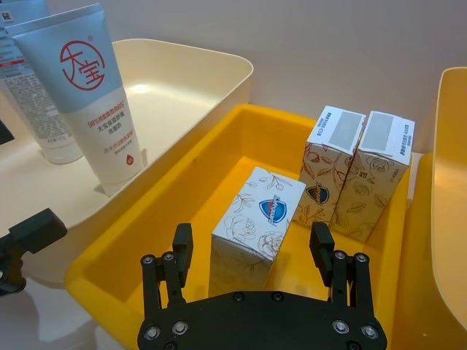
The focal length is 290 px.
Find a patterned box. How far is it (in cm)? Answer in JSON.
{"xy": [249, 235], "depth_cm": 15.1}
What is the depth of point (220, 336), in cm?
10.4
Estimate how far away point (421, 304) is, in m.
0.13
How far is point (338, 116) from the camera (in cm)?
23.9
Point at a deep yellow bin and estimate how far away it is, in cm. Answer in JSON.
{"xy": [195, 192], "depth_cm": 27.2}
